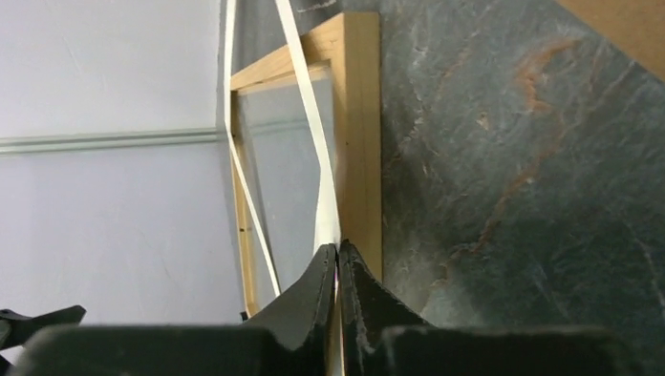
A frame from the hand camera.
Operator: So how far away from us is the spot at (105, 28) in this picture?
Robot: 0.670 m
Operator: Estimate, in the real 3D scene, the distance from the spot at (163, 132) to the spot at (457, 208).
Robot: 0.986 m
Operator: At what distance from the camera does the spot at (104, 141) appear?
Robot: 0.957 m
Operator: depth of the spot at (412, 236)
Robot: 0.153 m
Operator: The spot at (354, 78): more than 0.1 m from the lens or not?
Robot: yes
